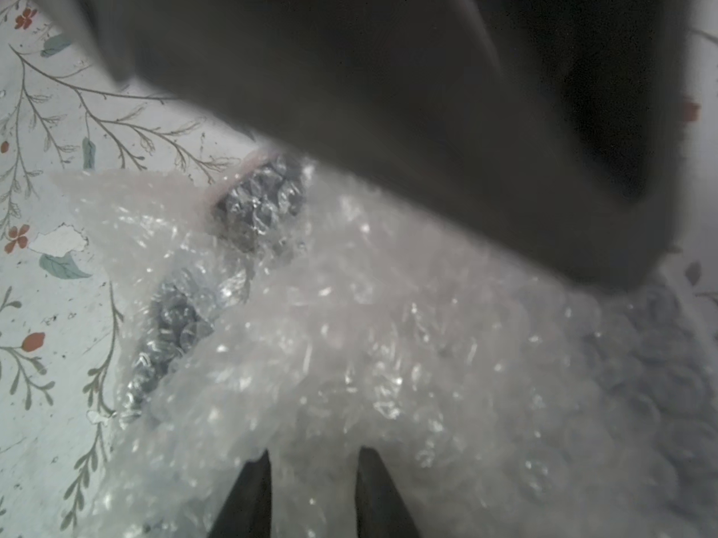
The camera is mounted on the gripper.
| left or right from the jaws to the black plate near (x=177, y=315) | Left. |
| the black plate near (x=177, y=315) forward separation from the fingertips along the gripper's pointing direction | 2 in. |
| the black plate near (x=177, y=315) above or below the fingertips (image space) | Above. |
